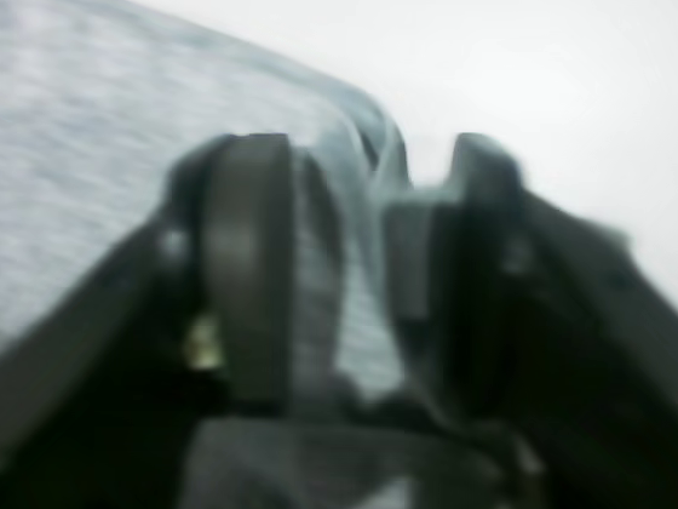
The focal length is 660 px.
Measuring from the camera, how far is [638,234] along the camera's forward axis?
10.1cm

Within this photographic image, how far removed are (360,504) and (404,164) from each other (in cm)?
5.4

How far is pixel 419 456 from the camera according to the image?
0.103 meters

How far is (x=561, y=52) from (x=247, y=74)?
2.04 inches

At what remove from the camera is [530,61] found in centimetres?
10.3

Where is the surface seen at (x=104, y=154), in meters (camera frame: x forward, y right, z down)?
(0.118, -0.040, -0.017)

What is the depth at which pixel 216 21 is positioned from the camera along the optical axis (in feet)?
0.376

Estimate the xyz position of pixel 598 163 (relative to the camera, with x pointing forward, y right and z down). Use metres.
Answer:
(0.101, 0.041, -0.015)

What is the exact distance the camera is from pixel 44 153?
0.120 meters

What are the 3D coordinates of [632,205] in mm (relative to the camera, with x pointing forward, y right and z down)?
(101, 46, -8)

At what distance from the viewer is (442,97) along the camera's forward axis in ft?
0.350

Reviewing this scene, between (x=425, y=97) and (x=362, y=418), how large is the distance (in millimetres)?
52

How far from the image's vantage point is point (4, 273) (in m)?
0.123

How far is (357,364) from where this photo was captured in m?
0.105

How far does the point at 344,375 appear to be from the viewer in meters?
0.105

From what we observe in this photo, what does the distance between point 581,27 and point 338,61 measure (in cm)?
4.0

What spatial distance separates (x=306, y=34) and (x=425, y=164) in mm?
30
